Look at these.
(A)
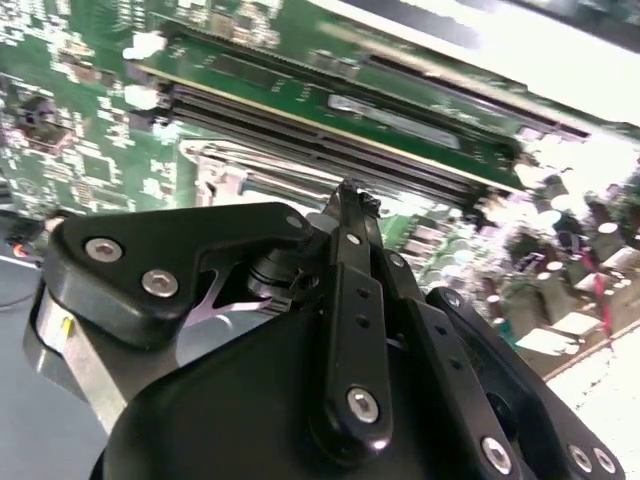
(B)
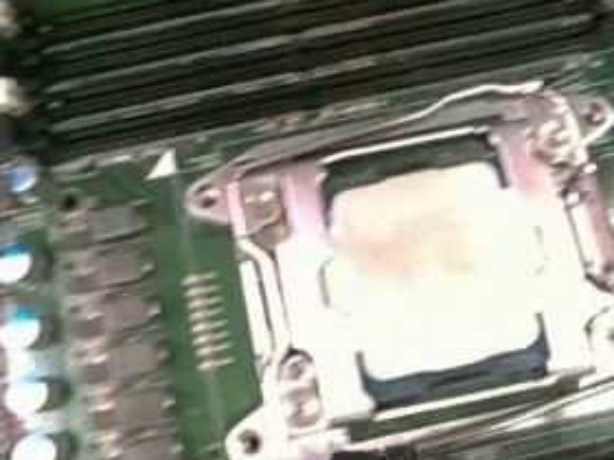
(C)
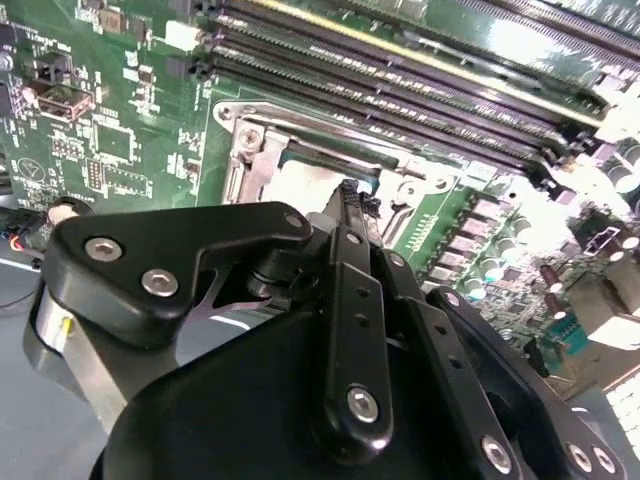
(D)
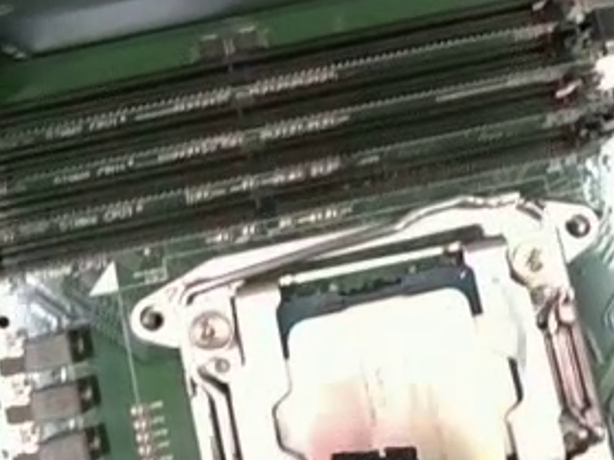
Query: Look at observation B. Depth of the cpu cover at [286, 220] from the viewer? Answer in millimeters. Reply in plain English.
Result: Judging by eye, the cpu cover at [286, 220] is 199 millimetres from the camera.
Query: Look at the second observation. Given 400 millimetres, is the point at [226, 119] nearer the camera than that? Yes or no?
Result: yes
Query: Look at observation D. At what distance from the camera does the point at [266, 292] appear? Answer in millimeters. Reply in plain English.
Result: The distance from the camera to the point at [266, 292] is 185 millimetres.
